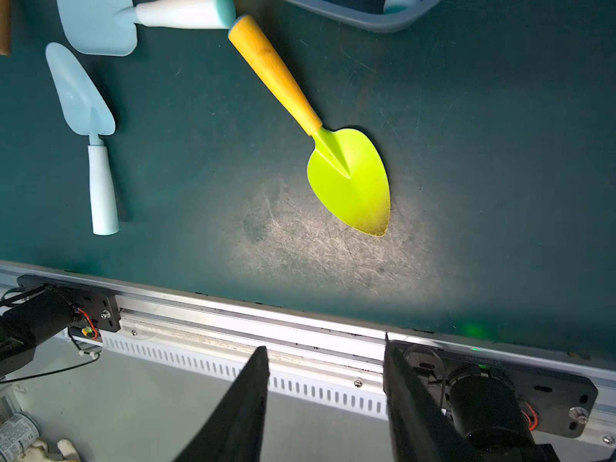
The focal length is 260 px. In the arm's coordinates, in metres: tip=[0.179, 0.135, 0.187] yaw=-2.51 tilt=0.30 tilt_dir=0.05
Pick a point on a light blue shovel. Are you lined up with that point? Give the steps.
Light blue shovel: pixel (87, 116)
Where the gripper would land: (370, 221)
Gap right in the picture: about -0.330 m
Gap up in the picture: about 0.090 m
Picture right, in the arm's axes = (cos(yaw), sin(yaw)) = (cos(-2.51), sin(-2.51)) = (-0.807, -0.590)
Picture up, in the arm's axes = (-sin(yaw), cos(yaw)) = (0.590, -0.807)
Move = gap right * picture right + gap up * picture up = -0.330 * (-0.807, -0.590) + 0.090 * (0.590, -0.807) = (0.319, 0.122) m
New position = tip + move = (0.179, 0.135) + (0.319, 0.122) = (0.498, 0.257) m
Length of the move = sqrt(0.319^2 + 0.122^2) = 0.342 m
Lined up (within 0.02 m)? 0.342 >= 0.02, so no
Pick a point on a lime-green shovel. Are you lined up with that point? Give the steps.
Lime-green shovel: pixel (347, 175)
Where the gripper would land: (370, 221)
Gap right in the picture: about -0.025 m
Gap up in the picture: about 0.038 m
Picture right, in the arm's axes = (cos(yaw), sin(yaw)) = (cos(-2.51), sin(-2.51)) = (-0.807, -0.590)
Picture up, in the arm's axes = (-sin(yaw), cos(yaw)) = (0.590, -0.807)
Move = gap right * picture right + gap up * picture up = -0.025 * (-0.807, -0.590) + 0.038 * (0.590, -0.807) = (0.043, -0.016) m
New position = tip + move = (0.179, 0.135) + (0.043, -0.016) = (0.222, 0.119) m
Length of the move = sqrt(0.043^2 + (-0.016)^2) = 0.046 m
Lined up (within 0.02 m)? 0.046 >= 0.02, so no
